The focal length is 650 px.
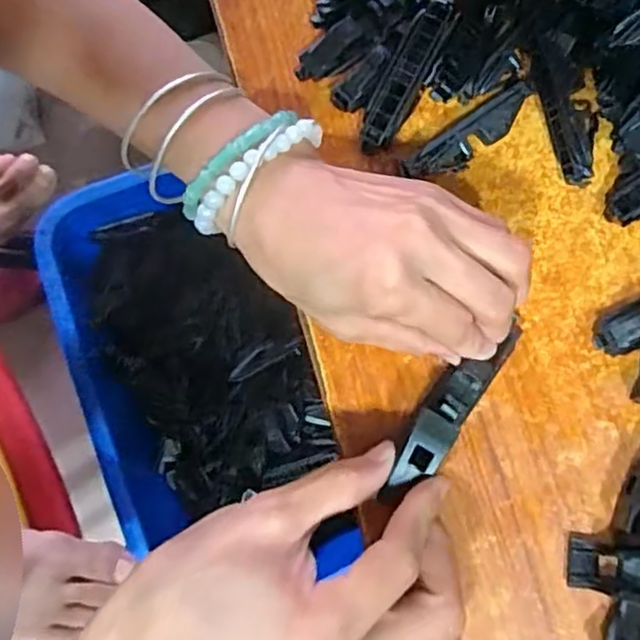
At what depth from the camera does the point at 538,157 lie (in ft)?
1.01

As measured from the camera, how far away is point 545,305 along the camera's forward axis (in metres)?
0.30

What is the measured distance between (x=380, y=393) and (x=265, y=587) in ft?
0.31

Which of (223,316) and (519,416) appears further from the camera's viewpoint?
(223,316)

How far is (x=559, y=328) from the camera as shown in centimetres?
30.1

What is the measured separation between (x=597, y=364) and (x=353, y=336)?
0.386ft

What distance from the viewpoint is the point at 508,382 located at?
0.30m

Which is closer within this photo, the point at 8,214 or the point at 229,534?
the point at 229,534

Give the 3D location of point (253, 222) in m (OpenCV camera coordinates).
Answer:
(-0.025, -0.041, 0.262)

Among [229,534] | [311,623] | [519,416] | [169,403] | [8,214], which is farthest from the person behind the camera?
[169,403]

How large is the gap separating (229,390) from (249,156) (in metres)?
0.44

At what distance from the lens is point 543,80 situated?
30.1 centimetres

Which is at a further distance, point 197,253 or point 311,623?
point 197,253

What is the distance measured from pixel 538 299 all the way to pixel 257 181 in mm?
143

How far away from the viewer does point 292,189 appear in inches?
10.17

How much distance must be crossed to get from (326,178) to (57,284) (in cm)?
44.4

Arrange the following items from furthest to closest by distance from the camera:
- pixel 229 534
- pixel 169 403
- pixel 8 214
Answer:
1. pixel 169 403
2. pixel 8 214
3. pixel 229 534

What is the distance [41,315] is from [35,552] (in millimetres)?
480

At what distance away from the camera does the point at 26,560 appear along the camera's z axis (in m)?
0.49

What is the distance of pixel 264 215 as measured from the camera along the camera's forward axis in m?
0.26

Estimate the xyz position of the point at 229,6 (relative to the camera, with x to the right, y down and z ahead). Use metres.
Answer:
(-0.048, -0.166, 0.329)

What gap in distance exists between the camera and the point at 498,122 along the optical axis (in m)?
0.30

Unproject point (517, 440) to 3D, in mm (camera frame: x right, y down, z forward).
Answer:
(90, 51, 300)
